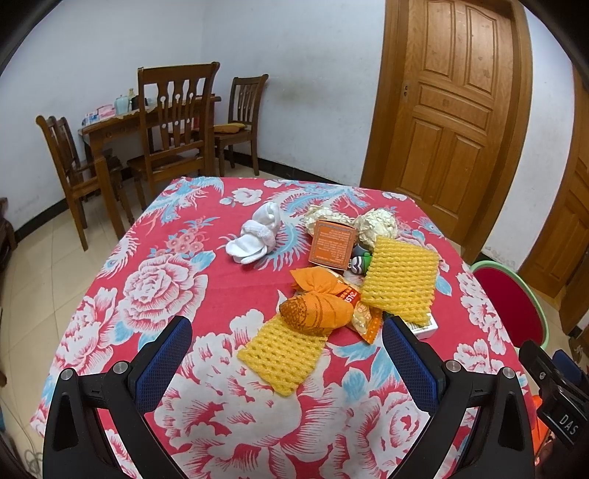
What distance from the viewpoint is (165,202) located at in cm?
38.0

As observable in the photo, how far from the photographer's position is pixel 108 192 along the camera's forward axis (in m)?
0.89

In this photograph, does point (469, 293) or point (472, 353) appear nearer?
point (472, 353)

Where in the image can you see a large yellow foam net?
(401,279)

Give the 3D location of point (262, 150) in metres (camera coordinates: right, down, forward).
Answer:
(-0.249, -0.927, 1.927)

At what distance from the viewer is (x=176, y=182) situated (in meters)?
0.45

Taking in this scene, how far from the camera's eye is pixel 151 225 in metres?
0.32

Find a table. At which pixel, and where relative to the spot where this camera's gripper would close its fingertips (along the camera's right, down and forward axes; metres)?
[154,294], offset (-0.151, 0.013, 0.090)

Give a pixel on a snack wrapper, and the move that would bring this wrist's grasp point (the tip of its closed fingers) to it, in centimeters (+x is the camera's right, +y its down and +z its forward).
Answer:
(364, 316), offset (7.2, 2.7, 7.4)

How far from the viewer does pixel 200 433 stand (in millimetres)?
122

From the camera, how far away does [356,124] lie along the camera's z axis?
1.32 meters

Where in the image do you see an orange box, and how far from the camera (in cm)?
(331, 248), 24.7 cm

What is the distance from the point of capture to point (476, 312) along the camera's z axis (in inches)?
9.00

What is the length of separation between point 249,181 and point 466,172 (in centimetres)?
150.1

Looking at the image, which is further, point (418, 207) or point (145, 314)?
point (418, 207)

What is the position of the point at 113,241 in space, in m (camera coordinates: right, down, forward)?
(-1.188, -0.068, 1.195)

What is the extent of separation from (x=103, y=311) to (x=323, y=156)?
1699mm

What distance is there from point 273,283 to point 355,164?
1482 mm

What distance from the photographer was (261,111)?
171.5 cm

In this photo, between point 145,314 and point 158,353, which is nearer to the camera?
point 158,353

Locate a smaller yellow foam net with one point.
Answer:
(283, 349)

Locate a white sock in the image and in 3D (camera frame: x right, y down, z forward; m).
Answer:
[257,235], at (-0.038, -0.019, 0.269)

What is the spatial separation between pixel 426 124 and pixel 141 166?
177.2cm
